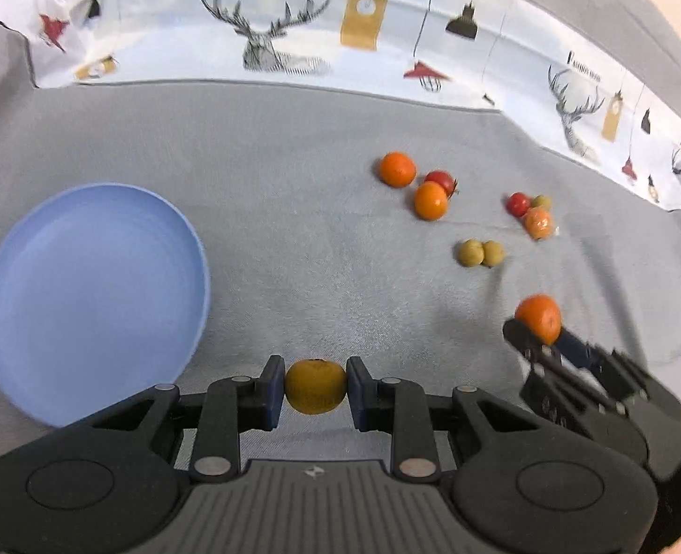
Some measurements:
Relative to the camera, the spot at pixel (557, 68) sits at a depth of 18.6 in.
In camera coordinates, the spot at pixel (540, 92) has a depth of 20.4 in.
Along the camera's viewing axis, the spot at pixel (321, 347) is 9.9 in out.
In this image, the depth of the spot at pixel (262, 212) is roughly 11.5 in.
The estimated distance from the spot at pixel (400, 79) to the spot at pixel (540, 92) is 12.4 in.
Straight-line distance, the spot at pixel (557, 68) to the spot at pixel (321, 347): 25.6 in.
